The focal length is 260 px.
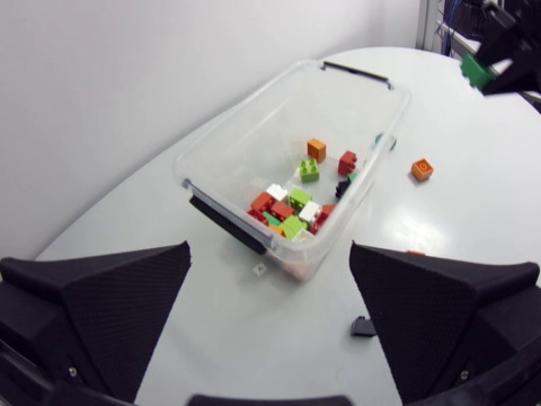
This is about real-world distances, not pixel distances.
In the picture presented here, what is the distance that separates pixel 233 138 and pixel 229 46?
355 mm

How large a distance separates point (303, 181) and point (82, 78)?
1.536ft

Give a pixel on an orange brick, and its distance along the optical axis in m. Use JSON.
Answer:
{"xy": [422, 170], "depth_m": 0.402}

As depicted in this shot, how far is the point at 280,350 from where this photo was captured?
30.0 cm

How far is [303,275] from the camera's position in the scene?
12.94 inches

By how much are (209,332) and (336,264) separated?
20.7 centimetres

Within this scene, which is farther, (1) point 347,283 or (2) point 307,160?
(2) point 307,160

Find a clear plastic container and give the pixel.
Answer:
[370,96]

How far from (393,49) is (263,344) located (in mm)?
980

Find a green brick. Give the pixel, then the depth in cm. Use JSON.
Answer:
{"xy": [473, 70], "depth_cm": 16.0}

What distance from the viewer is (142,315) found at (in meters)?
0.07

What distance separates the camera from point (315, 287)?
0.34 metres

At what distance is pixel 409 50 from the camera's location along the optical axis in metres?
0.72

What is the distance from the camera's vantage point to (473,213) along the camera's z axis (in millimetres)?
352

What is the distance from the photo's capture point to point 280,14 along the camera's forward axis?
0.54m

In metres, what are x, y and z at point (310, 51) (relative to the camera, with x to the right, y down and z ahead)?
(0.128, -0.475, 0.697)

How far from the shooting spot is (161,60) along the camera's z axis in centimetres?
43.8

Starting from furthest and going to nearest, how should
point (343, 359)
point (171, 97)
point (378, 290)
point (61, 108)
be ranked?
point (171, 97) → point (61, 108) → point (343, 359) → point (378, 290)

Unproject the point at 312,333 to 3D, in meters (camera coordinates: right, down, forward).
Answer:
(0.056, 0.174, 0.307)

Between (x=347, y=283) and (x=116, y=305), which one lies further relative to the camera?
(x=347, y=283)
